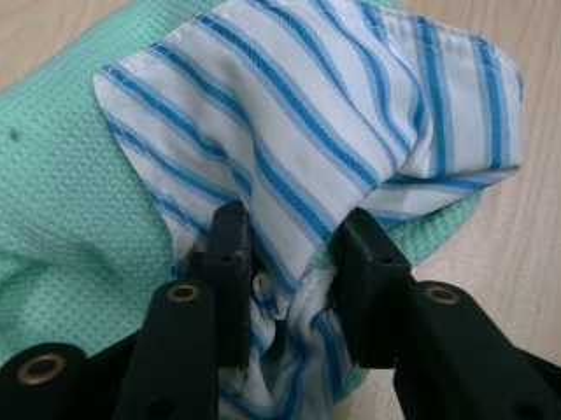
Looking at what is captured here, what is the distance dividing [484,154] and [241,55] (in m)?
0.067

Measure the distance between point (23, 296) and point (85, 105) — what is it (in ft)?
0.164

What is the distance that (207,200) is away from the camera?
97 millimetres

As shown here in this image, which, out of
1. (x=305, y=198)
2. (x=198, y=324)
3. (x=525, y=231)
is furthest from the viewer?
(x=525, y=231)

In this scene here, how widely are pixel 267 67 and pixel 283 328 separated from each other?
6.2 centimetres

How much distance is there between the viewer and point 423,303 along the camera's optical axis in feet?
0.222

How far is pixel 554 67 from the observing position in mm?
147

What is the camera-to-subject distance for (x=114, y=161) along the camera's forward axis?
0.095 metres

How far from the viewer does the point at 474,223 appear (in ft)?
0.412

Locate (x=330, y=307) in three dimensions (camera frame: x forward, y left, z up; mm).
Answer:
(90, -12, -23)

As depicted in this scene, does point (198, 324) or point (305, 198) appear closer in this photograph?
point (198, 324)

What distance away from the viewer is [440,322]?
63mm

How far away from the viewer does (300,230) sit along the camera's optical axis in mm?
86

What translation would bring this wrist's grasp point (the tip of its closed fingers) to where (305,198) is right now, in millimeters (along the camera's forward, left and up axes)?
(-28, -3, 10)

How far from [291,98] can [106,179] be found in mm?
50

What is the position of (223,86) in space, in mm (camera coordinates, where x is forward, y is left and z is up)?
(93, 14, 30)

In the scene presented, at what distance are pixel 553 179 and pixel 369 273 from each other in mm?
97

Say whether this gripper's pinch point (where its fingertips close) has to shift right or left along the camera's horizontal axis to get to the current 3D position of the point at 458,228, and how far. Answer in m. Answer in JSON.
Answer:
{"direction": "right", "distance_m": 0.052}

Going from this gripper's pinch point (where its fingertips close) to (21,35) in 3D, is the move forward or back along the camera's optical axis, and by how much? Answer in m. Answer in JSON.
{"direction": "forward", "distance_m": 0.019}

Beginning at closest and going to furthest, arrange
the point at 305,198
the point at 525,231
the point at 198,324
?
the point at 198,324 → the point at 305,198 → the point at 525,231

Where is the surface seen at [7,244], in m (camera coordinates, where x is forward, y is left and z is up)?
(0.084, 0.063, -0.008)

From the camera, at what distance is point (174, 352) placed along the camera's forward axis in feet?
0.178

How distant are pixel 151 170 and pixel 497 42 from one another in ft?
0.449

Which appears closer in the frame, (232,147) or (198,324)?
(198,324)

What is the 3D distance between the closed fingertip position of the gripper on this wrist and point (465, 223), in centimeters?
5.7

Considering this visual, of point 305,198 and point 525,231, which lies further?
point 525,231

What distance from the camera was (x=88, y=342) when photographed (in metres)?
0.086
